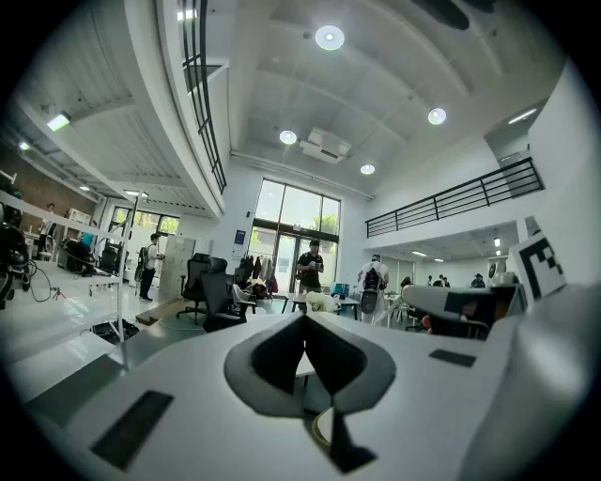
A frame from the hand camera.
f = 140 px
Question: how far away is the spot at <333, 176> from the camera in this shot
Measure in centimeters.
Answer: ~557.6 cm

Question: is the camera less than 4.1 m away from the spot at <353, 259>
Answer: no

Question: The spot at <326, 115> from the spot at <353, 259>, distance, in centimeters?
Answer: ~522.7 cm

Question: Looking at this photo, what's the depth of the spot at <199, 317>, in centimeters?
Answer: ~204.5 cm

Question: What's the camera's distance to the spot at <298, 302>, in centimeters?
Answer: ~178.9 cm

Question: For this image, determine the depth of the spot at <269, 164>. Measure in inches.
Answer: ~182.7 in

